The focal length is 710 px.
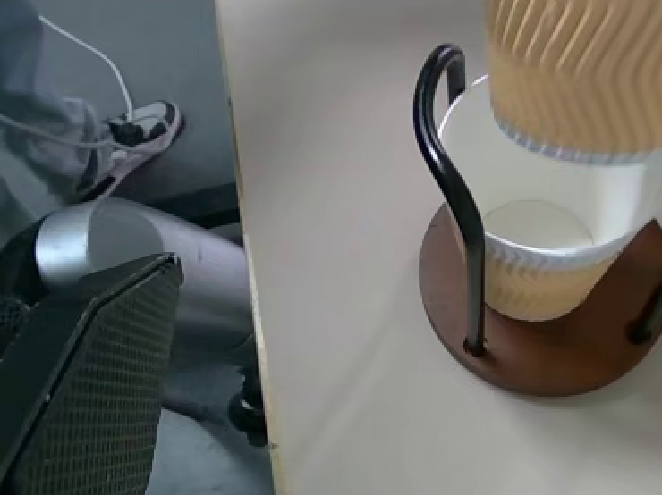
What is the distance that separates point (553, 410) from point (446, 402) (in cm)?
4.2

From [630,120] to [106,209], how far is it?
0.39 meters

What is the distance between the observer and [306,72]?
1.192 ft

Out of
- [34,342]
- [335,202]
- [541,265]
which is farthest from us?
[335,202]

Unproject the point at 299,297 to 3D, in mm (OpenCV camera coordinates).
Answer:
(-13, 22, 312)

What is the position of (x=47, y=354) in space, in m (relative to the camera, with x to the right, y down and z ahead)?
(-0.028, 0.011, 0.072)

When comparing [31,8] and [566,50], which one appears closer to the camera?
[566,50]

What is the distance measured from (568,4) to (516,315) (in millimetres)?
159

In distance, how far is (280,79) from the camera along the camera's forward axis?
364 millimetres

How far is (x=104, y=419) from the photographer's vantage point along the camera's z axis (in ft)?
0.25

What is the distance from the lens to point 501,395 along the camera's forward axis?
282 millimetres

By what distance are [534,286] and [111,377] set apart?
0.590 ft

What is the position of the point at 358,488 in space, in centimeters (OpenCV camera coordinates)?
(1.1, 9.3, 27.7)

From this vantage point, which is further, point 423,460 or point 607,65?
point 423,460

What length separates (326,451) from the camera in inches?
11.19

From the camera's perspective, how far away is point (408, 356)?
11.59 inches

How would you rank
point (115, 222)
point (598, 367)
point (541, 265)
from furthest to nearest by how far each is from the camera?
point (115, 222) → point (598, 367) → point (541, 265)

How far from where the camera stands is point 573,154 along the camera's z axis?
0.17 m

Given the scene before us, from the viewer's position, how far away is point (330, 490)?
0.912 ft

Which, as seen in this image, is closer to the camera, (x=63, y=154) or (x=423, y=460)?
(x=423, y=460)

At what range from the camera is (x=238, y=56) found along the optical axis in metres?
0.37

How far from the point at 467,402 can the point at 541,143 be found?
0.14 metres

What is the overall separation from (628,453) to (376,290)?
0.12 meters
